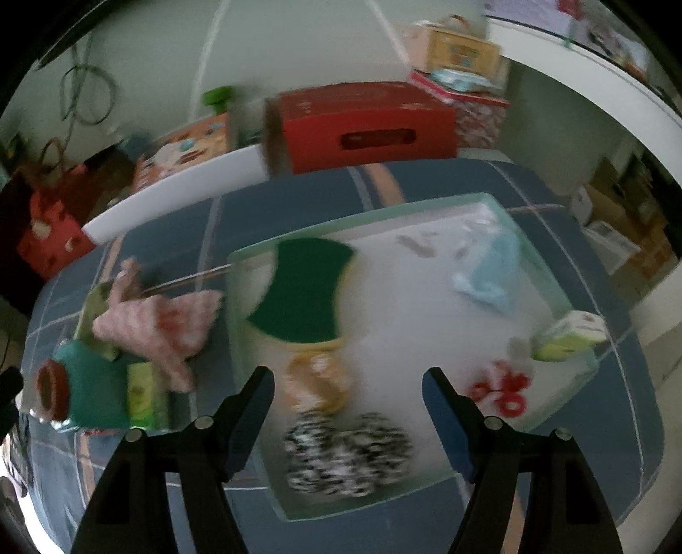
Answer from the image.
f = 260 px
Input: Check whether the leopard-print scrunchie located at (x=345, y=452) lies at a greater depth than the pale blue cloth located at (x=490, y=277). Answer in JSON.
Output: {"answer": false}
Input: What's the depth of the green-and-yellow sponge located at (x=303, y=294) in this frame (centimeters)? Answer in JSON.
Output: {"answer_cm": 20.9}
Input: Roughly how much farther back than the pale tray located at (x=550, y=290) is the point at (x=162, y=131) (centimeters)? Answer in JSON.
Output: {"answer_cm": 25.3}
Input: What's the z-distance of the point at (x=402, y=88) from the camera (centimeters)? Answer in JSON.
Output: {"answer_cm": 46.5}
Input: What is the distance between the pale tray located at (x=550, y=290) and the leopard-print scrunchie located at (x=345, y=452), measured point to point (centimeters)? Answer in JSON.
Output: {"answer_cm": 24.3}
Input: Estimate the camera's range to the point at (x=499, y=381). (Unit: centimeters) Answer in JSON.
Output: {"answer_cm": 16.7}
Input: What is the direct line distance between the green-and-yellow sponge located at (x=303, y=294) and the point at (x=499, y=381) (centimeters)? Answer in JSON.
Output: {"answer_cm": 17.0}
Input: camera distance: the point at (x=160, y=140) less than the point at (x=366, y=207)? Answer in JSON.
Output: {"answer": false}
